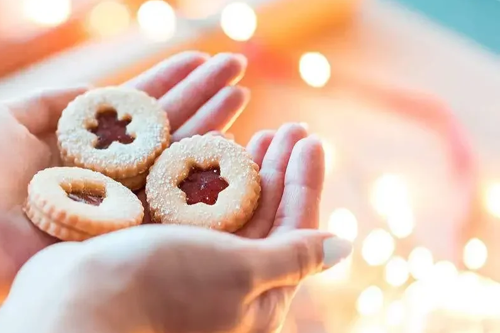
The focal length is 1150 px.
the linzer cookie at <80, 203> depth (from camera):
53.5 cm
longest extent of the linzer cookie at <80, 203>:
5.4 cm
